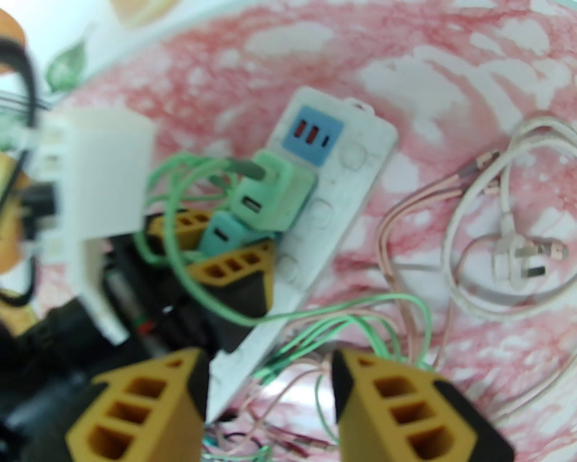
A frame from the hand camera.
- Which way and how far, on each of its three axes, should the hand travel to reach the power strip @ 335,137, in millimetres?
- 40mm right, then 47mm up, then 131mm forward
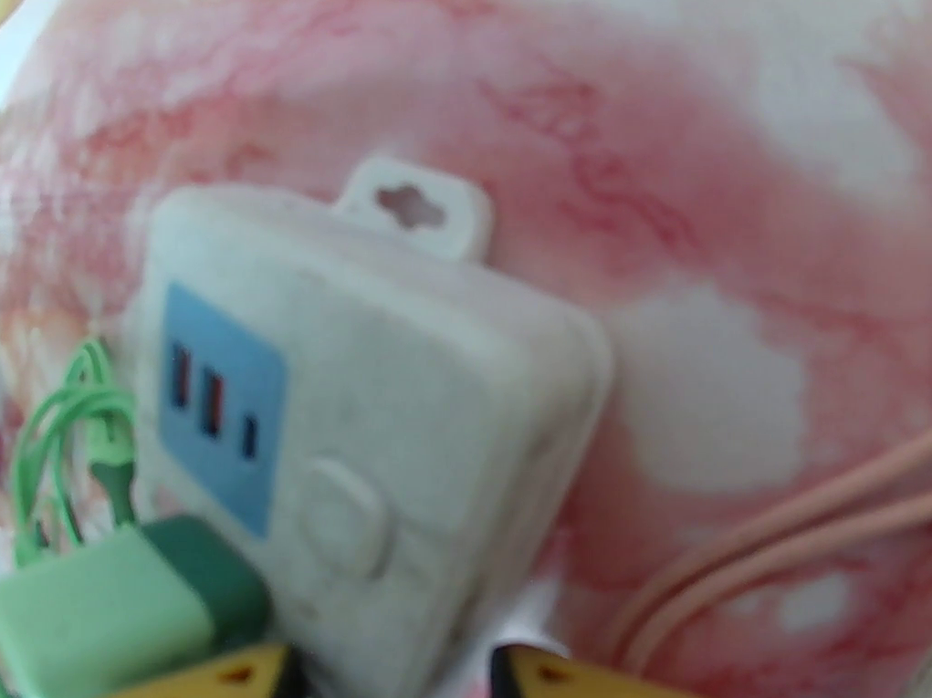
- Which way and how far, on each of its three axes, should the hand travel to reach the power strip @ 372,408, in millimetres?
- 5mm left, then 49mm up, then 4mm forward
